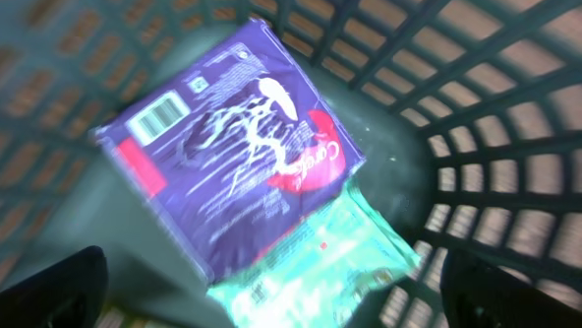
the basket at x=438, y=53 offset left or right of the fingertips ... 9 centimetres right
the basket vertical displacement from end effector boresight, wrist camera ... 4 centimetres up
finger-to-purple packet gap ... 10 centimetres
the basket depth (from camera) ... 17 centimetres
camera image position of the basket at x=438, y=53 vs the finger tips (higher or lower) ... higher
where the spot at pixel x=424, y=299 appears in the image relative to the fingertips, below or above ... below
